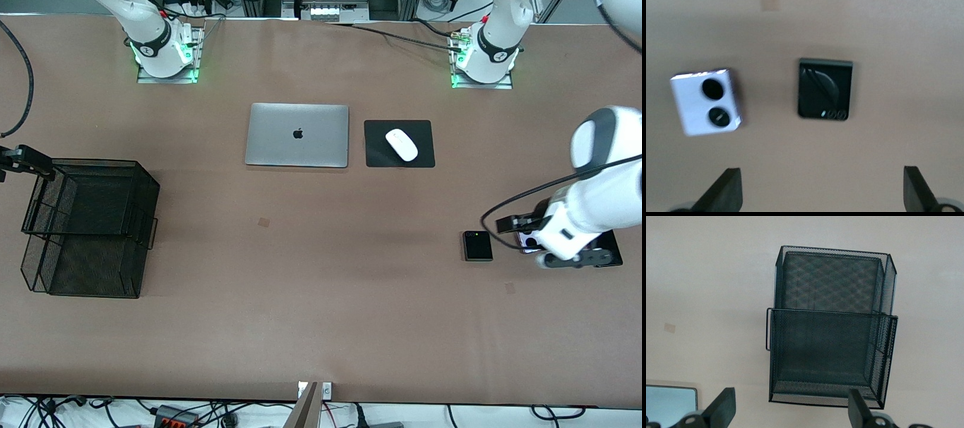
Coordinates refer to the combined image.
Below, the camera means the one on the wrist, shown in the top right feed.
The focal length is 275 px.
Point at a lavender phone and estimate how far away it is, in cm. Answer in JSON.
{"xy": [707, 101], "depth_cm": 36.7}
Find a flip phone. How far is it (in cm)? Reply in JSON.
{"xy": [825, 89], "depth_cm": 37.4}
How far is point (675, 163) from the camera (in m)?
0.404
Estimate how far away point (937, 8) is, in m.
0.362
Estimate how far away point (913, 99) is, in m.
0.391
